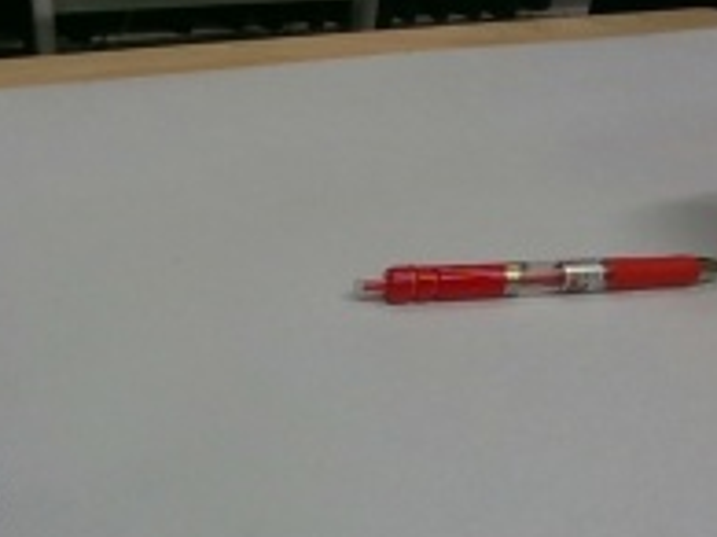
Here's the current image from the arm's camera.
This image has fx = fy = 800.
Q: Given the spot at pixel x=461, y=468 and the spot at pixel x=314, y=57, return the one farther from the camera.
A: The spot at pixel x=314, y=57, by depth.
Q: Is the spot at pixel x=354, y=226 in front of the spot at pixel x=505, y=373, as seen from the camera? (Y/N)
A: N.
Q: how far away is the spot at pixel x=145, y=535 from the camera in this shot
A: Estimated at 19.2 cm.
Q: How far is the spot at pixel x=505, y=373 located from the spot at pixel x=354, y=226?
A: Around 9.7 cm, point to point.
